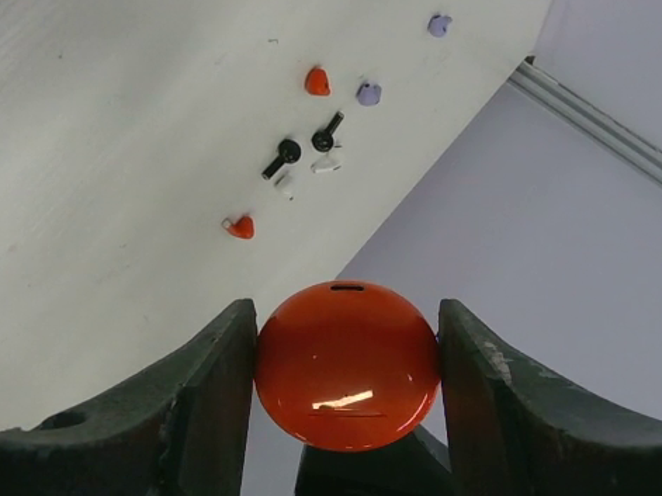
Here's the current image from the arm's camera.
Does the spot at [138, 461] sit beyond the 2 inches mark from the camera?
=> Yes
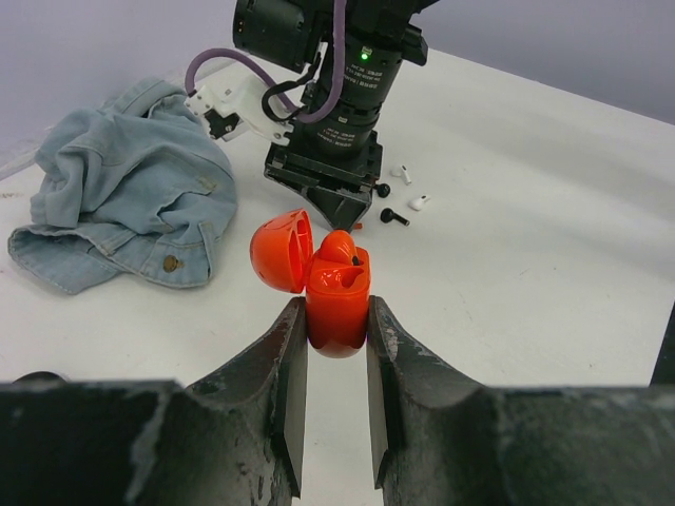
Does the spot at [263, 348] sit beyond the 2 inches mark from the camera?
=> Yes
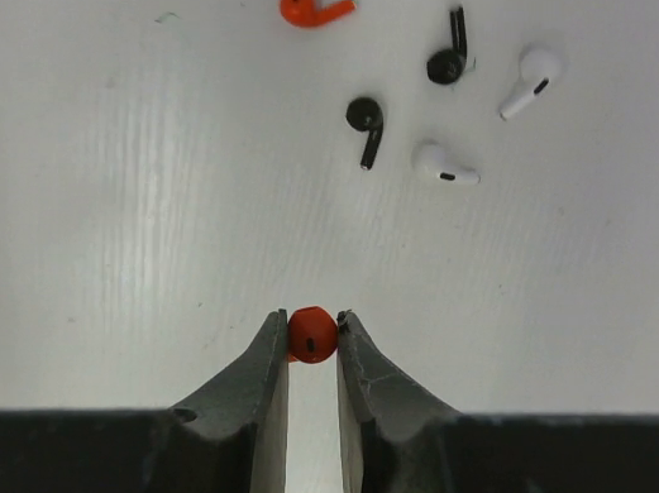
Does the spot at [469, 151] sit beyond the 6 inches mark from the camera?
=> Yes
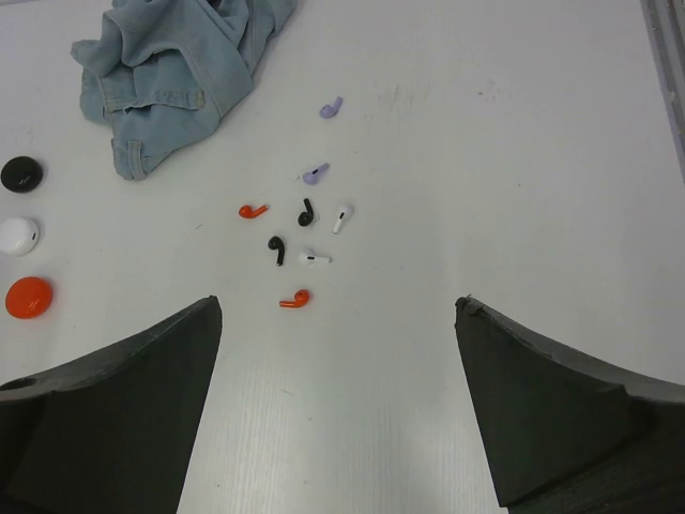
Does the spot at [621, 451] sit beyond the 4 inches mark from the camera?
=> No
